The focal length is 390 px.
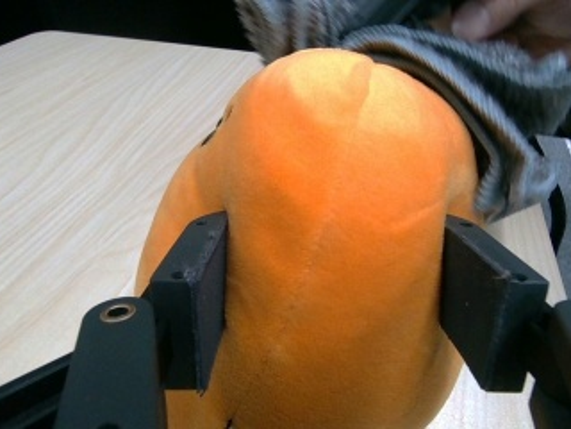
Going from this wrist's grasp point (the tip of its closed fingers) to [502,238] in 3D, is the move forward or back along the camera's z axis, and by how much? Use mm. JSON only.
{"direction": "forward", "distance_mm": 121}

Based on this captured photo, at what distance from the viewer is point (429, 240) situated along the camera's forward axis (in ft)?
0.26

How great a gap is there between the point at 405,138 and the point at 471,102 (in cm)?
5.9

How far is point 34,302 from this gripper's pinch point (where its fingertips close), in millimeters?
174

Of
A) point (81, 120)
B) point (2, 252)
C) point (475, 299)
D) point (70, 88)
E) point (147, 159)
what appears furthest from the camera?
point (70, 88)

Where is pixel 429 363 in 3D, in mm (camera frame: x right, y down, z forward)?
(32, 34, 86)

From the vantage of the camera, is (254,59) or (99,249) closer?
(99,249)

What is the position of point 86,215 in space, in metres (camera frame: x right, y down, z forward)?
(-0.128, 0.001, 0.251)

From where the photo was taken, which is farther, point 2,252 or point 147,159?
point 147,159

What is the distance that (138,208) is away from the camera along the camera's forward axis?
0.841 ft

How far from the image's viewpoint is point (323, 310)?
77 millimetres

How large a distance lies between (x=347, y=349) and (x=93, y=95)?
15.39 inches

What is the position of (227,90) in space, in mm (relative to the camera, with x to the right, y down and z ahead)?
(-58, -124, 387)

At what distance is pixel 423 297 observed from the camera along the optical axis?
0.268ft

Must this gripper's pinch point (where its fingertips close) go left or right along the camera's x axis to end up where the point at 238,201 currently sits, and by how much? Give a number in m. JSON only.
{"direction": "left", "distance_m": 0.023}

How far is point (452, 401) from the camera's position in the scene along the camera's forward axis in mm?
162

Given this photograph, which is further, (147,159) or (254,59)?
(254,59)

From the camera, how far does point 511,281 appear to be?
6.3 cm

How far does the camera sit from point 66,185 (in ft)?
0.90

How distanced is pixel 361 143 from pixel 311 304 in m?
0.03

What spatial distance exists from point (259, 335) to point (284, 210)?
2.6cm

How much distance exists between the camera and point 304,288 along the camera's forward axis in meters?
0.08

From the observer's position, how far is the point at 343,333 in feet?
0.25

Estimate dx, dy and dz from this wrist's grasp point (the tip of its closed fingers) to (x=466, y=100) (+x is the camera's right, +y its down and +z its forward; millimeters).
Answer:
(46, -43, 10)

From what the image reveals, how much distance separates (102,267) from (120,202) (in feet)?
0.18

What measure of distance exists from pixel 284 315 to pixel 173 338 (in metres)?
0.02

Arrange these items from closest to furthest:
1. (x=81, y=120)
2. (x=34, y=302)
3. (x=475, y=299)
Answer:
1. (x=475, y=299)
2. (x=34, y=302)
3. (x=81, y=120)
